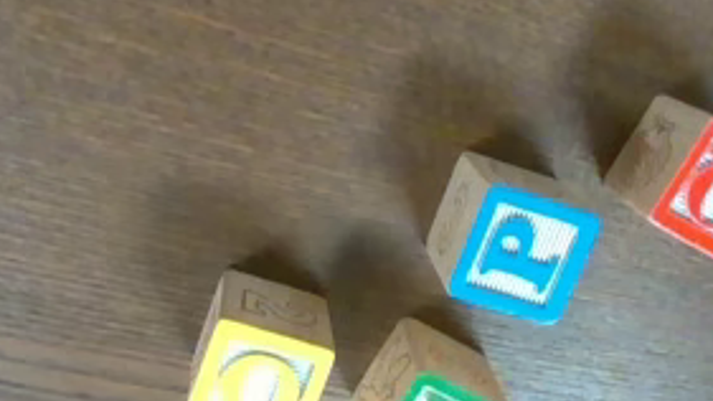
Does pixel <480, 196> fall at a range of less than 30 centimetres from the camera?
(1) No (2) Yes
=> 2
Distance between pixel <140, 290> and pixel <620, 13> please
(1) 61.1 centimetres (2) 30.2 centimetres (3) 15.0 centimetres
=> 3
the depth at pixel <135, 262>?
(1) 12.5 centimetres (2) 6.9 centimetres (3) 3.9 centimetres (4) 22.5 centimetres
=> 4
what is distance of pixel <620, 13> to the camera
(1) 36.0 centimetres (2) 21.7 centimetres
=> 2
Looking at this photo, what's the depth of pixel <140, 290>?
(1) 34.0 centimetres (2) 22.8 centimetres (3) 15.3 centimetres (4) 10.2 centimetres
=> 2
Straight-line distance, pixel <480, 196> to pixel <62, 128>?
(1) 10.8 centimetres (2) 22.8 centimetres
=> 1
